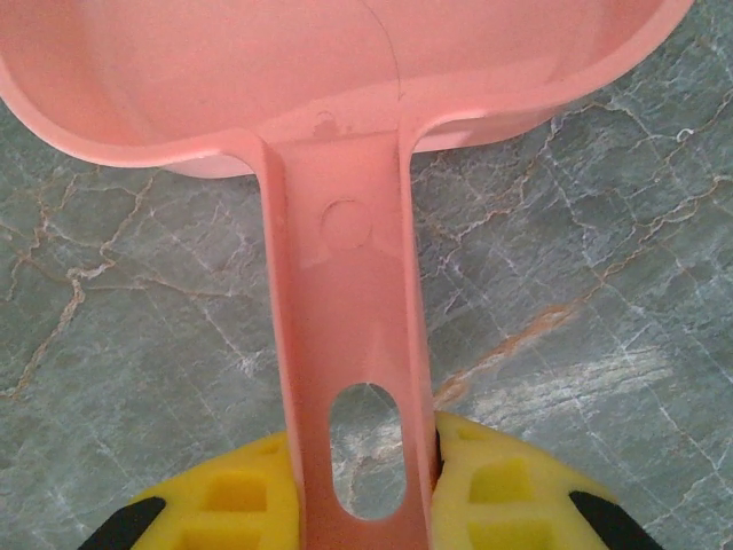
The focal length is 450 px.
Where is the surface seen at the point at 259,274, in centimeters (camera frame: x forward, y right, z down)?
(12.3, -2.8, 0.0)

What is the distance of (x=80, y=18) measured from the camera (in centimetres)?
11.3

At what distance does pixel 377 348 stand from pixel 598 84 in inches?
2.34

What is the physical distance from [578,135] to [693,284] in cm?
5.0

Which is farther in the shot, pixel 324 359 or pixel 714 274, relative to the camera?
pixel 714 274

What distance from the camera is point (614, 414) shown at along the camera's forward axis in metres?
0.123

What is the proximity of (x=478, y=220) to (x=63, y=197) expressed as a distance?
113 millimetres

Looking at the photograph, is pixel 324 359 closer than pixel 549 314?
Yes

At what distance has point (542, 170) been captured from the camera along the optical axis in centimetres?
11.6

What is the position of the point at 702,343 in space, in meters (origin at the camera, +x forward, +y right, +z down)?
(0.120, 0.092, 0.018)

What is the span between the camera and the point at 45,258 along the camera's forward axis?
125 millimetres

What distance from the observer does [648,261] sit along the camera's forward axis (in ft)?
0.386

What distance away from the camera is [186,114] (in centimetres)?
11.8

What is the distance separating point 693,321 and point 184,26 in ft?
0.509

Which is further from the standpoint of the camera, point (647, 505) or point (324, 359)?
point (647, 505)

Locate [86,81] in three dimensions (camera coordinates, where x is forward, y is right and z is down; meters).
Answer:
(0.110, -0.068, -0.048)

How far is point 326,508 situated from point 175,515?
0.028 meters

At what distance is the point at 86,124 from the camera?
9.9 centimetres

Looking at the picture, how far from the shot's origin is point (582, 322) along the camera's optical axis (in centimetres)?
12.0

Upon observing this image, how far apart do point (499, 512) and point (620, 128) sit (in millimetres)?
100

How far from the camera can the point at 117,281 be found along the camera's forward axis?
0.125 m
